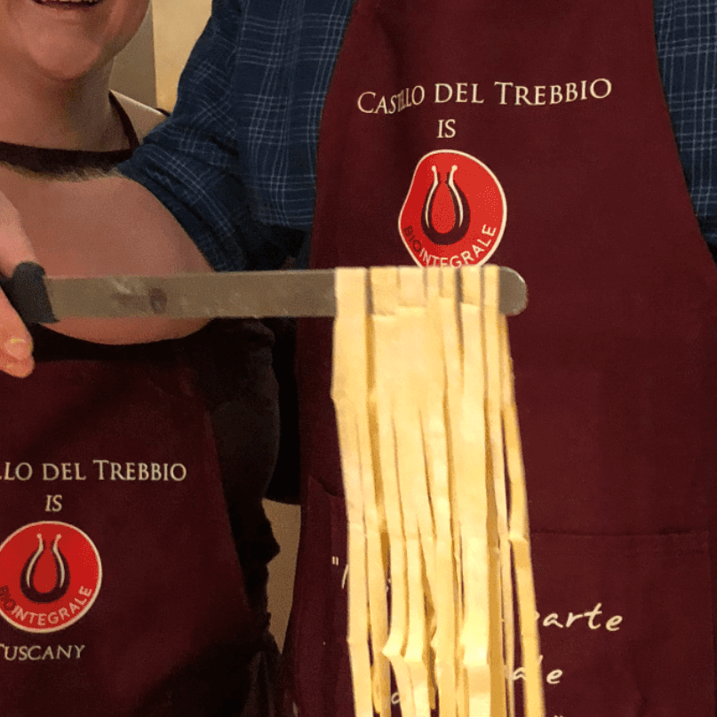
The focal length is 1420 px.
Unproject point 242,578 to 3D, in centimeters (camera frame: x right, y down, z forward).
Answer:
(-11, 21, 139)

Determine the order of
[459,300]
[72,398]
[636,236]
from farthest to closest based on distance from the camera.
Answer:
[72,398]
[636,236]
[459,300]

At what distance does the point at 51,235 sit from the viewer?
118 centimetres

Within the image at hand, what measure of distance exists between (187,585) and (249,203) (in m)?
0.35

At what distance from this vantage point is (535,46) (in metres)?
1.06

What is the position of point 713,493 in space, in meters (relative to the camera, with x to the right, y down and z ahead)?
(0.26, 0.10, 1.05)

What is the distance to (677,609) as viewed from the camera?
1050 mm

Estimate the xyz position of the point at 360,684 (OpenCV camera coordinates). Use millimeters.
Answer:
(0, 186, 834)

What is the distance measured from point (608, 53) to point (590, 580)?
386mm

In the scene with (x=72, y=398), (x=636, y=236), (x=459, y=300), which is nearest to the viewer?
(x=459, y=300)

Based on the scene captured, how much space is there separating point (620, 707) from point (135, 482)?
0.47 m

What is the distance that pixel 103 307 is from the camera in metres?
0.75

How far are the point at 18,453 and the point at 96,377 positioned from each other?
9 cm

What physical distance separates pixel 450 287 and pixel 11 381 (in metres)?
0.58

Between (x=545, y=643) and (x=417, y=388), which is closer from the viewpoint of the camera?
(x=417, y=388)

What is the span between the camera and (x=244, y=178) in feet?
4.17

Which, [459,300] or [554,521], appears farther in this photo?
[554,521]

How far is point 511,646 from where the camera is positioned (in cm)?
87

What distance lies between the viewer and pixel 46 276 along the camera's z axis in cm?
86

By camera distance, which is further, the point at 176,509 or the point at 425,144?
the point at 176,509

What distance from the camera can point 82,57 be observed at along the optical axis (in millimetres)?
1464

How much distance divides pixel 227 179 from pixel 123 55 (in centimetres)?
416

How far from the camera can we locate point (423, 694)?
841mm
